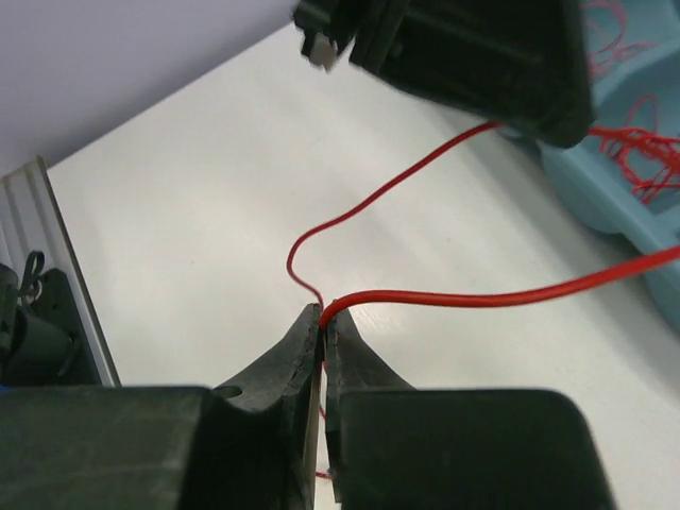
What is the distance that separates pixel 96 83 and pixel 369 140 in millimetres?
353

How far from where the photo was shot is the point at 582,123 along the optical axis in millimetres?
144

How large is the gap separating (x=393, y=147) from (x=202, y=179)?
0.213 m

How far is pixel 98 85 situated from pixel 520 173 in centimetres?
50.8

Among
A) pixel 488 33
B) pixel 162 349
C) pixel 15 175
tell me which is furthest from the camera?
pixel 15 175

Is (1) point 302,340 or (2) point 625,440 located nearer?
(1) point 302,340

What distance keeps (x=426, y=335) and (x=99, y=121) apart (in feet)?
1.658

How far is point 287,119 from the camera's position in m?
0.484

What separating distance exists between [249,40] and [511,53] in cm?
54.3

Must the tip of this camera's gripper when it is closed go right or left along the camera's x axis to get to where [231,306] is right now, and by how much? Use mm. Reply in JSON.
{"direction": "left", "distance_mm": 98}

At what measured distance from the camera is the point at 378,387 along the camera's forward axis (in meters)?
0.076

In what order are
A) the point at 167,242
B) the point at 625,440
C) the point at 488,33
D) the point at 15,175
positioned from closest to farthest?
the point at 488,33, the point at 625,440, the point at 167,242, the point at 15,175

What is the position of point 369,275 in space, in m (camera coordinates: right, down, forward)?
(0.024, 0.016, 0.377)

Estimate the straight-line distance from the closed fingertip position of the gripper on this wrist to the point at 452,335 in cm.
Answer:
21.8

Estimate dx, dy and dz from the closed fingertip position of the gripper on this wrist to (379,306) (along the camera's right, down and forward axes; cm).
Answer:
(3.8, 2.3, 21.4)

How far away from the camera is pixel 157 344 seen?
0.386m

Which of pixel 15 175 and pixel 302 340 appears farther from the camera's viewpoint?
pixel 15 175

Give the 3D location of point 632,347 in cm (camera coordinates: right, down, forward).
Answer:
(21.8, 6.8, 31.2)

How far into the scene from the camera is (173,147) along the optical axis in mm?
499

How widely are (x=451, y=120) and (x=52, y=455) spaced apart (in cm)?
45.8

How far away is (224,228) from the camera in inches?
16.94

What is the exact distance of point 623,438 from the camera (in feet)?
0.943

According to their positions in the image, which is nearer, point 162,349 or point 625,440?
point 625,440

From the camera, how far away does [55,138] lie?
0.536 meters

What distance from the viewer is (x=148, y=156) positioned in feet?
1.641

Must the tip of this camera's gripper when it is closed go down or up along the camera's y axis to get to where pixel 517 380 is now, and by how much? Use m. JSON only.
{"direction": "down", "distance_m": 0.074}

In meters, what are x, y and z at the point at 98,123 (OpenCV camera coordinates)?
(-0.324, -0.178, 0.553)
